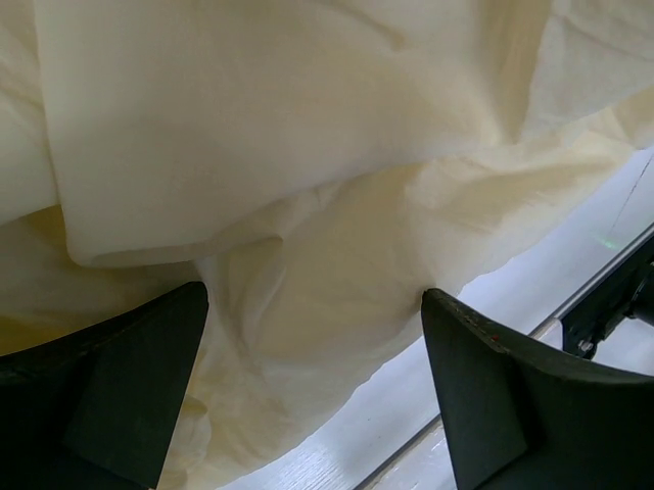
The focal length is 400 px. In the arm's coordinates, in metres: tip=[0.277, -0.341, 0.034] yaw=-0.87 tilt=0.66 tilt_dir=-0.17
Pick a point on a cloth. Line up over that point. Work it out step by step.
Cloth: pixel (325, 160)
Where the gripper would land: (310, 293)
Error right in the image ~ 0.004 m
Error up in the image ~ 0.051 m
Image right, in the arm's axes = (cos(yaw), sin(yaw)) = (cos(-0.87), sin(-0.87)) = (0.645, -0.764)
Image up, in the arm's axes = (-sin(yaw), cos(yaw)) = (0.764, 0.645)
Move = error right * image right + error up * image up = 0.004 * (0.645, -0.764) + 0.051 * (0.764, 0.645) = (0.042, 0.030) m
Target = tip + move = (0.277, -0.341) + (0.042, 0.030) = (0.319, -0.311) m
Distance to move = sqrt(0.042**2 + 0.030**2) = 0.052 m
Lined up to begin with (within 0.02 m)? 0.052 >= 0.02, so no
